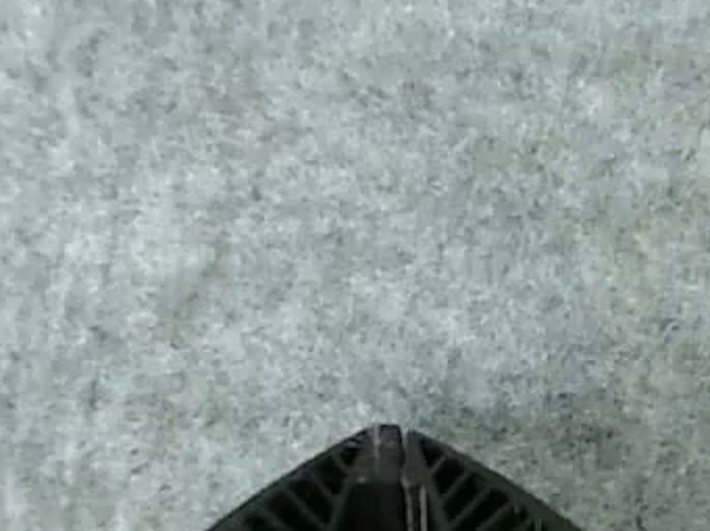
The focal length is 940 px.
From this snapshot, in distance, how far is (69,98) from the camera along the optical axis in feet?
0.476

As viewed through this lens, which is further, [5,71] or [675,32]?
[5,71]

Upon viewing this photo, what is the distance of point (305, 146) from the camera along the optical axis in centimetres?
13.7

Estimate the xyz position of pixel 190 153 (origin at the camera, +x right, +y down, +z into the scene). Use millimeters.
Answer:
(-24, -16, 140)

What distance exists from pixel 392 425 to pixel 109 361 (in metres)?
0.043

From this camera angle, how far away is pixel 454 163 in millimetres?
132

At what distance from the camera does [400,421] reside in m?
0.130

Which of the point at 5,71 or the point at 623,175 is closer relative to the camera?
the point at 623,175

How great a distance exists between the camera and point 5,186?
146 millimetres

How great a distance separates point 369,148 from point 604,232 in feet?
0.115

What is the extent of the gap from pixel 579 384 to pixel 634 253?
0.019m

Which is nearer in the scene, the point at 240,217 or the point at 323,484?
the point at 323,484

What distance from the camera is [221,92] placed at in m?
0.140

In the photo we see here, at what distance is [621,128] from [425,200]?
0.094ft

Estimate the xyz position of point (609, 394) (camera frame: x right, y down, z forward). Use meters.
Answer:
(0.034, 0.017, 0.125)

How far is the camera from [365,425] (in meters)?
0.131

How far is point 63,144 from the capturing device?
0.474 feet

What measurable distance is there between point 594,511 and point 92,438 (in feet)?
0.236

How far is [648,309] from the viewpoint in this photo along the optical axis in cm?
12.5

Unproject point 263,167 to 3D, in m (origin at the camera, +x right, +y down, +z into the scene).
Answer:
(-0.013, -0.014, 0.138)

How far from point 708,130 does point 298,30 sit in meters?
0.059
